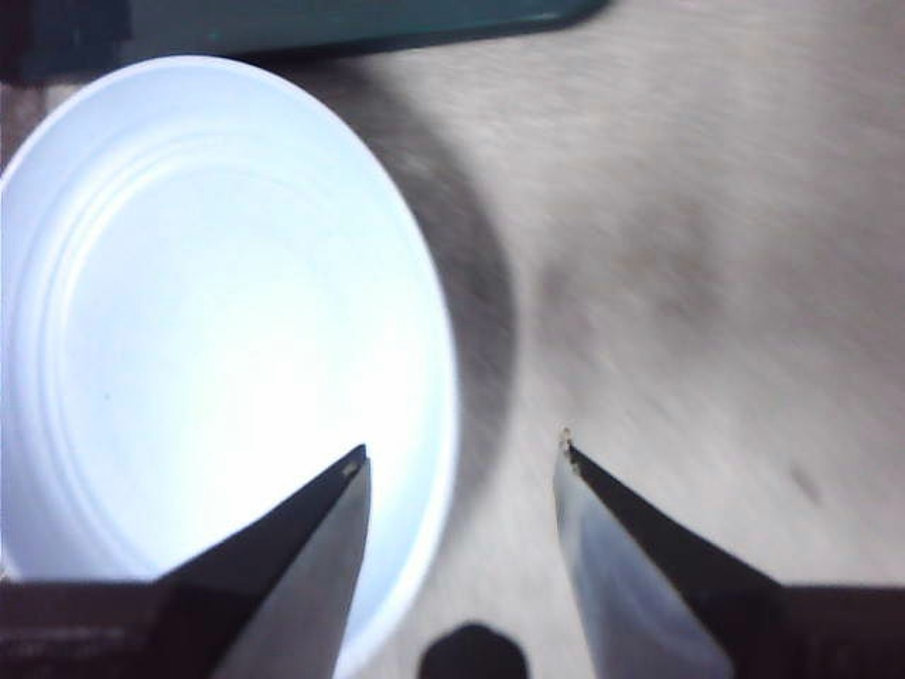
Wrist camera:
Pointing the fingers straight at the blue plate at 214,311 calls for a shift of 86mm to the left and 1mm up.
The approach depth from the fingertips to the blue plate at 214,311 is about 103mm.
